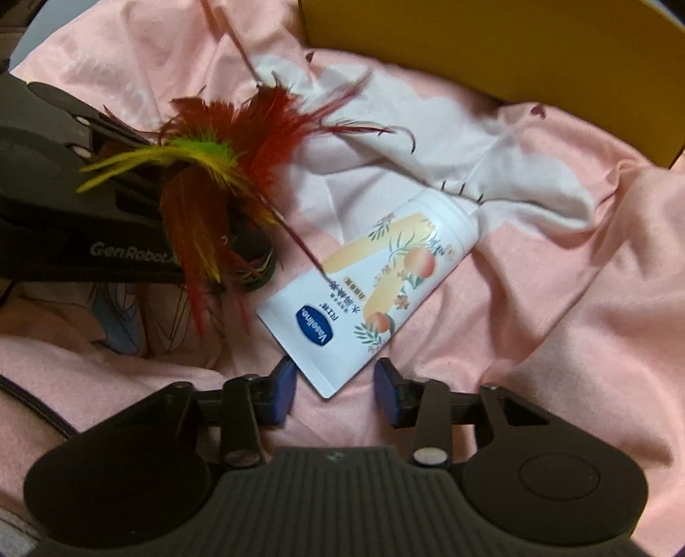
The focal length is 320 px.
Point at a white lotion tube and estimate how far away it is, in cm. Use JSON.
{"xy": [376, 291], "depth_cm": 13.7}
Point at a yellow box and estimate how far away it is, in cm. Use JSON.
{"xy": [513, 47], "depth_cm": 12.8}
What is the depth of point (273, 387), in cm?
9.6
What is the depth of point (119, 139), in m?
0.098
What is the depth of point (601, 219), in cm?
11.9
